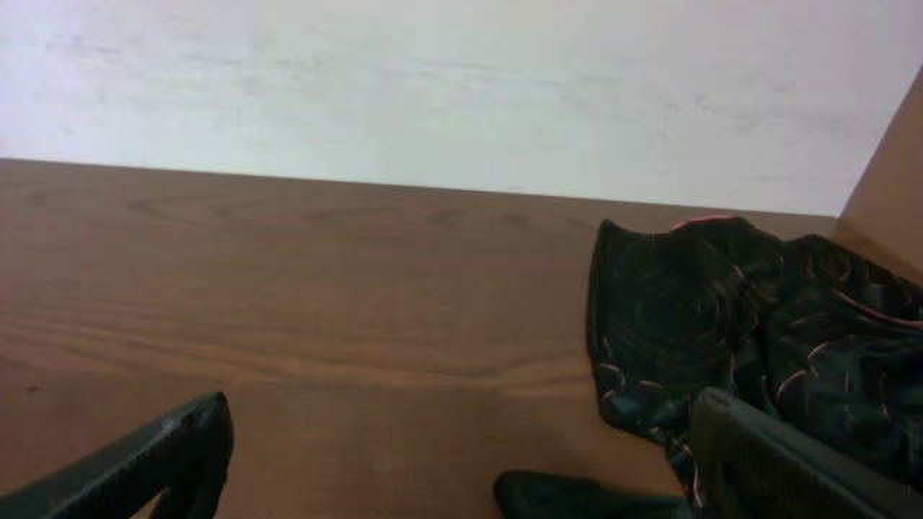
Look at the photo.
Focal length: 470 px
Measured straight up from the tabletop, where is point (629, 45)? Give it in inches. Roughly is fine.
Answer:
7 in
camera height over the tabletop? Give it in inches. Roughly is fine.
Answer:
10 in
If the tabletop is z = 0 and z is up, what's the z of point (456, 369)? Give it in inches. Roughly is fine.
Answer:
0 in
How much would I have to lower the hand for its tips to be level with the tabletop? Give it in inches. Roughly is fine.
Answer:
7 in
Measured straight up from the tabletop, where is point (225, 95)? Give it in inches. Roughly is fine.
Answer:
4 in
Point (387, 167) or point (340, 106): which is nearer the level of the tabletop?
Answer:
point (387, 167)
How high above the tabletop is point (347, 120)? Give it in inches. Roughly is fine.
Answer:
3 in
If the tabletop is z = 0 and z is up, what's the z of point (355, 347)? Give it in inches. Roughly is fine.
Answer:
0 in
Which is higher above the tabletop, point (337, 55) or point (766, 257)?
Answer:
point (337, 55)
